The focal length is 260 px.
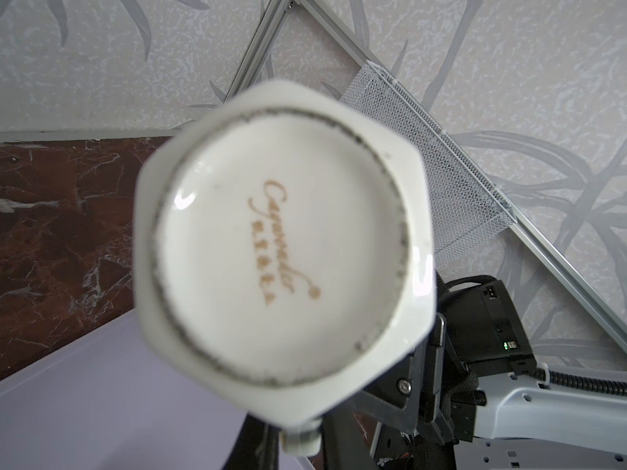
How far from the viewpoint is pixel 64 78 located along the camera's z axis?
39.4 centimetres

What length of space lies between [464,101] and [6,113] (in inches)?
29.68

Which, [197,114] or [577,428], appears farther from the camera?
[197,114]

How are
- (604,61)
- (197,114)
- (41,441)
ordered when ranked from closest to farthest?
(41,441), (604,61), (197,114)

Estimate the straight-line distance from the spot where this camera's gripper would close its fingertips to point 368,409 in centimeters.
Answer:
6.3

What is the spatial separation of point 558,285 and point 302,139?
672mm

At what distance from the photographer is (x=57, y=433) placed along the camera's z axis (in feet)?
0.81

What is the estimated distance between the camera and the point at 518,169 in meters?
0.50

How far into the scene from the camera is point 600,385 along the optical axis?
0.24 metres

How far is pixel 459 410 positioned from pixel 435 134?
0.43 metres

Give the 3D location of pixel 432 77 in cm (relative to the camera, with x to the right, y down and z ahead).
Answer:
(22.4, -28.1, 51.4)

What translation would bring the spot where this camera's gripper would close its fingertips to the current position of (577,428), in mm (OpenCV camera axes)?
(236, 108, 150)

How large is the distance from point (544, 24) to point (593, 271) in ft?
1.32

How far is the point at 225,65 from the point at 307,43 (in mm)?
200

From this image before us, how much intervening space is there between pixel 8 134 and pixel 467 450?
764 mm

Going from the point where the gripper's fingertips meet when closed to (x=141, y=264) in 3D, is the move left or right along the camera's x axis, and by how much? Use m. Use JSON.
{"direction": "left", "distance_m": 0.032}

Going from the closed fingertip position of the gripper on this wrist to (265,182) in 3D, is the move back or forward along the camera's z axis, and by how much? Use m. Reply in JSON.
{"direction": "back", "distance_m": 0.035}

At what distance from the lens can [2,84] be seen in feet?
1.14

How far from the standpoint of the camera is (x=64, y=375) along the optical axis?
270 mm

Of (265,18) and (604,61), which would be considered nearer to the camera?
(604,61)

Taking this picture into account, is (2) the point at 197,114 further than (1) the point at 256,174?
Yes

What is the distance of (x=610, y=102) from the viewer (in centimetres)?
42.9

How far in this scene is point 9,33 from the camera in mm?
317

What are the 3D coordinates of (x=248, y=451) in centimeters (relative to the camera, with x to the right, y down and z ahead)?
(-1.5, 4.5, 5.8)

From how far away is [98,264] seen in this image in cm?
35.1

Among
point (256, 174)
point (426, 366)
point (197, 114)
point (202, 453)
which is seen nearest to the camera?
point (256, 174)

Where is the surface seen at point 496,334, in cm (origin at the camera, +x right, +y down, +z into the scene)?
(14.2, 7.3, 21.4)
